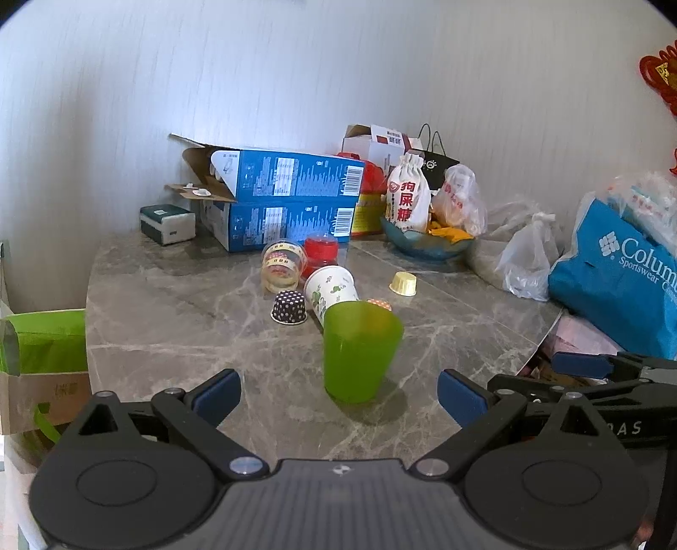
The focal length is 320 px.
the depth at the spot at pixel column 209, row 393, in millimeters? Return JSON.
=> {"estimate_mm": 107}
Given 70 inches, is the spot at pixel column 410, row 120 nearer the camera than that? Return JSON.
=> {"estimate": true}
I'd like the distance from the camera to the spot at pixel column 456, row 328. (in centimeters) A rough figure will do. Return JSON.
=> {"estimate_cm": 47}
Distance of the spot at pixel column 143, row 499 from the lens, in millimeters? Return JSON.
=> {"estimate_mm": 43}
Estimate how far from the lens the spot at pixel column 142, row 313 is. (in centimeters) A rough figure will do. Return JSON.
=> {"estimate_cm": 38}
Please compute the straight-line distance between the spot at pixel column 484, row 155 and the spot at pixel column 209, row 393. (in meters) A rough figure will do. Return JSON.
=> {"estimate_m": 1.18}
